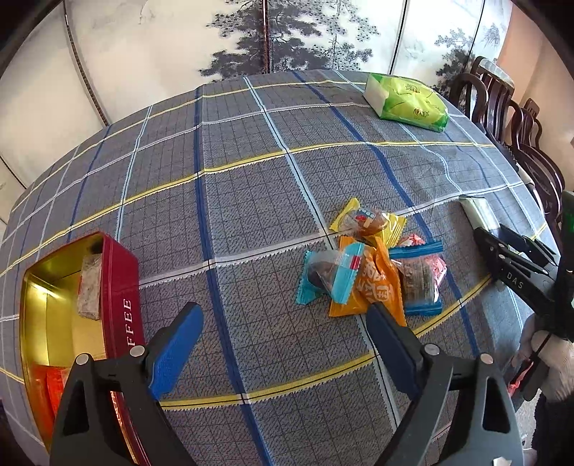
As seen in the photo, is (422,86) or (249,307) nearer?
(249,307)

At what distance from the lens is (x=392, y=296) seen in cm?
13.1

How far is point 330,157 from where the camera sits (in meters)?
0.231

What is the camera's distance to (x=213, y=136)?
0.253 metres

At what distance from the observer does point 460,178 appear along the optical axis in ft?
0.761

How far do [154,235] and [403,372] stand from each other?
0.715ft

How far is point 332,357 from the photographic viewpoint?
14.2cm

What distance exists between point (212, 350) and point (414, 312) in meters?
0.157

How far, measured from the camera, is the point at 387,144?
251 mm

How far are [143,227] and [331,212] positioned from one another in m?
0.187

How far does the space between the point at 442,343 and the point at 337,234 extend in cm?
14.0

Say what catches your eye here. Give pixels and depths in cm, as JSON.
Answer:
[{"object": "open red tin", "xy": [118, 287], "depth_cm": 13.2}, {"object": "plaid tablecloth", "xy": [251, 186], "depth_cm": 21.2}]

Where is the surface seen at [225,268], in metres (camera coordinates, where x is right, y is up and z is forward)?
(-0.049, -0.020, 0.172)

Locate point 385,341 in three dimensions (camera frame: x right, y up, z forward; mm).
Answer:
(44, -43, 83)

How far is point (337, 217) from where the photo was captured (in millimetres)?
196

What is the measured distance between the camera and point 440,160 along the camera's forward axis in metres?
0.245

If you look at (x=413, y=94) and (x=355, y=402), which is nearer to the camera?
(x=355, y=402)
